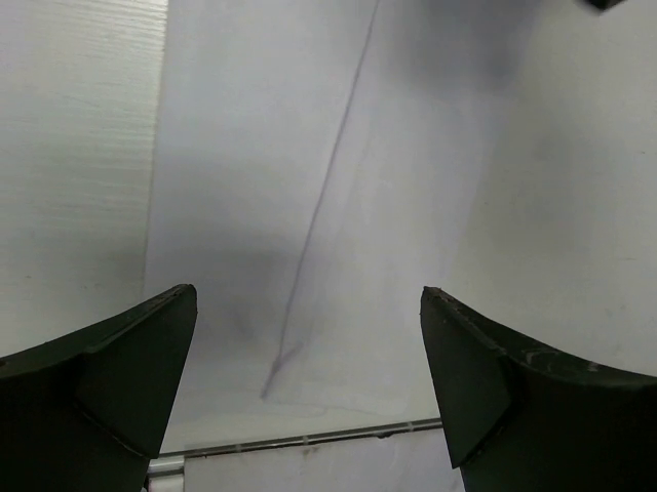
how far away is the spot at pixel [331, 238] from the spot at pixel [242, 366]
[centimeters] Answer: 10.8 centimetres.
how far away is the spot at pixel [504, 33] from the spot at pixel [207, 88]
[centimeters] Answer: 18.2 centimetres.
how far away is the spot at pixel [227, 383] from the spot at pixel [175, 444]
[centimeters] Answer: 6.0 centimetres.
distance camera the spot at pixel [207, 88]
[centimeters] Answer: 20.8 centimetres.
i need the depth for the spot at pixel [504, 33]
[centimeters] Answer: 24.5 centimetres.
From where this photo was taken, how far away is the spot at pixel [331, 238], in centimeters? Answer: 26.1 centimetres.
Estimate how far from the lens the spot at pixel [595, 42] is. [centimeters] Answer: 26.6 centimetres.
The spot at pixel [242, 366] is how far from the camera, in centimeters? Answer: 27.7 centimetres.
